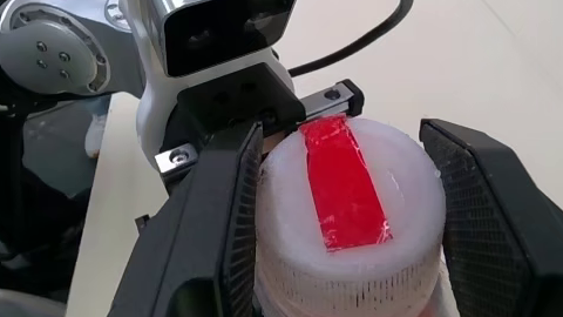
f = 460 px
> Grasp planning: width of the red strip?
0.012 metres.
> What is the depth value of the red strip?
0.082 metres.
